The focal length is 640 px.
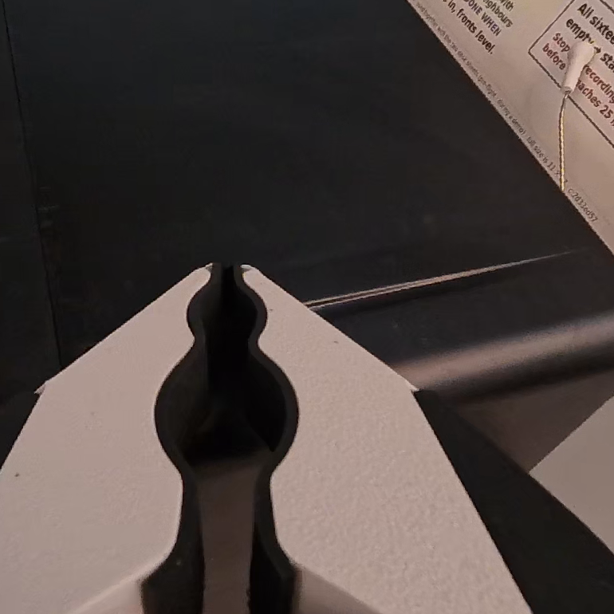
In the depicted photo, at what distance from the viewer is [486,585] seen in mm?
70

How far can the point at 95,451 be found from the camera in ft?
0.270

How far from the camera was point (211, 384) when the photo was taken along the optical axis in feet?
0.450

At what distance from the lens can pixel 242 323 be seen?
0.123 m

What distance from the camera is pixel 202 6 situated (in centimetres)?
23.0

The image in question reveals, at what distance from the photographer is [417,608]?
6.7cm
